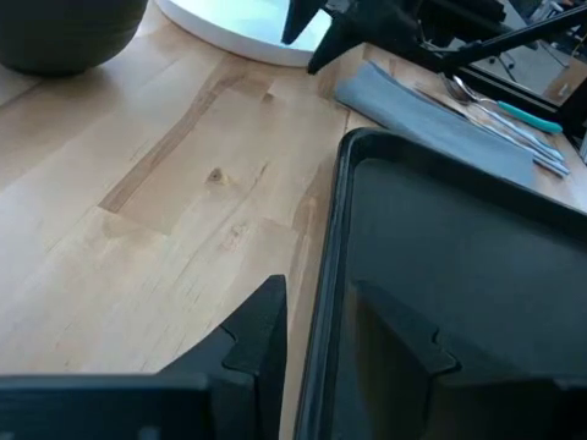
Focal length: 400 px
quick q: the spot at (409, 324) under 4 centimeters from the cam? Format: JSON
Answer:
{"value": false}
